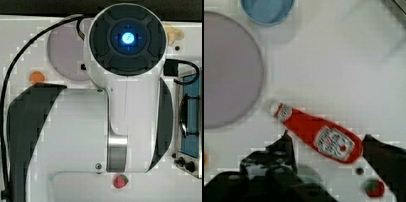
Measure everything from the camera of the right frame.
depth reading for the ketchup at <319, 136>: 513 mm
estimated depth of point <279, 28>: 562 mm
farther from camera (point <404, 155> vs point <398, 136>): point <398, 136>
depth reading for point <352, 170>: 572 mm
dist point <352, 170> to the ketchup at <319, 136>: 122 mm
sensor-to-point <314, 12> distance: 573 mm
